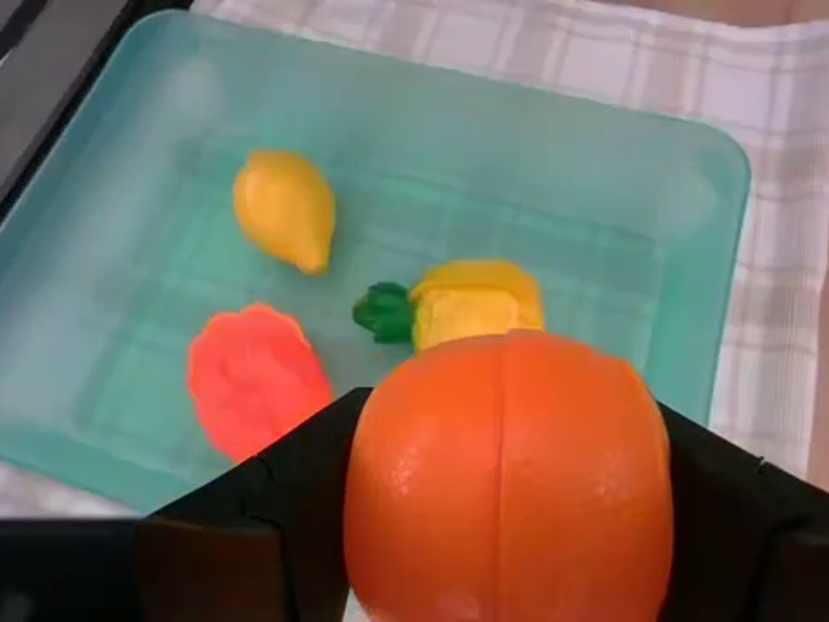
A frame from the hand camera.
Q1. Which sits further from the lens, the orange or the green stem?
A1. The green stem, it's more distant.

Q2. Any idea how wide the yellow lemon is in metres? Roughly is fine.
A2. Close to 0.05 meters.

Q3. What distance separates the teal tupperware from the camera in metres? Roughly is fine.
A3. I'd say 0.26 meters.

